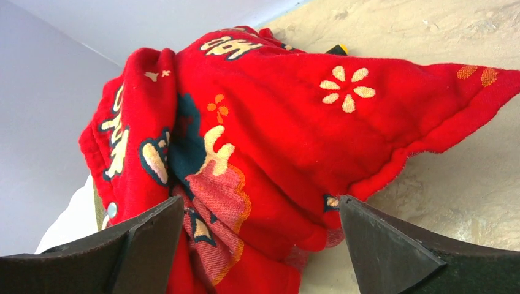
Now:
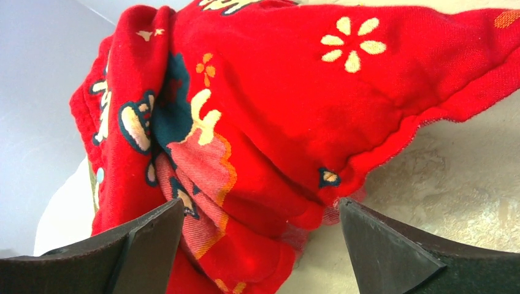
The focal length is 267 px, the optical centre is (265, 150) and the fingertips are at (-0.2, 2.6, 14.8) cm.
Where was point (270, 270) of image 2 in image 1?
[280, 292]
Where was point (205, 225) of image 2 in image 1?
[222, 252]
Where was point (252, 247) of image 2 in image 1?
[263, 271]
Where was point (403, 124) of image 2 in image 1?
[394, 155]
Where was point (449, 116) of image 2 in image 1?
[430, 148]
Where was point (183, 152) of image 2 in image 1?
[201, 183]
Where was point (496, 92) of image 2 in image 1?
[464, 129]
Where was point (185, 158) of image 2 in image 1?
[203, 190]
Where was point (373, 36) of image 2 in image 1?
[364, 83]
